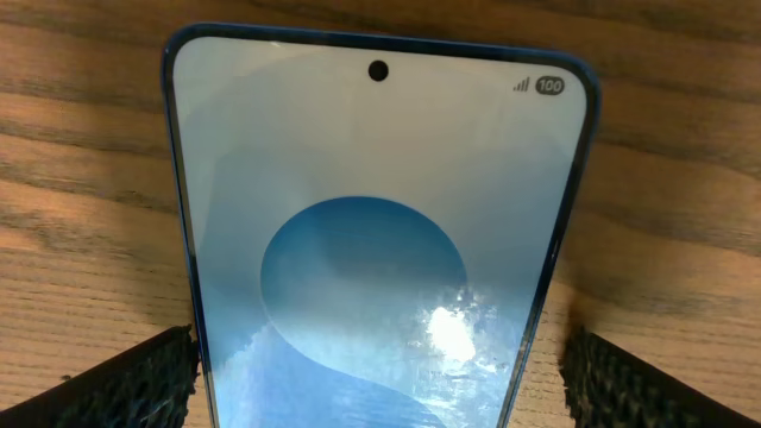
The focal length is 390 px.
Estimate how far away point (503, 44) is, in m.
0.070
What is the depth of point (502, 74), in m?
0.066
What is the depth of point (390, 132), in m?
0.070
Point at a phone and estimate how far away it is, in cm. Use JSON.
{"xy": [378, 153], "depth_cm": 7.2}
